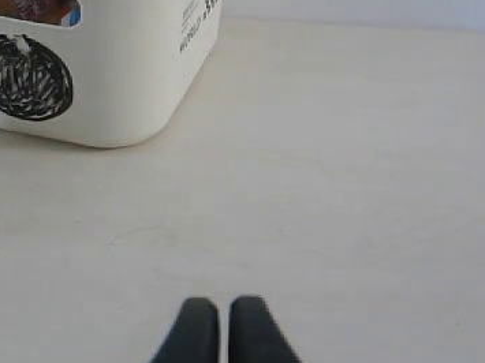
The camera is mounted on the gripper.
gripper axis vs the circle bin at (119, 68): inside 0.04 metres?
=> no
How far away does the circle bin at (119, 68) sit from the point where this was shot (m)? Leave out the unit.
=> 0.421
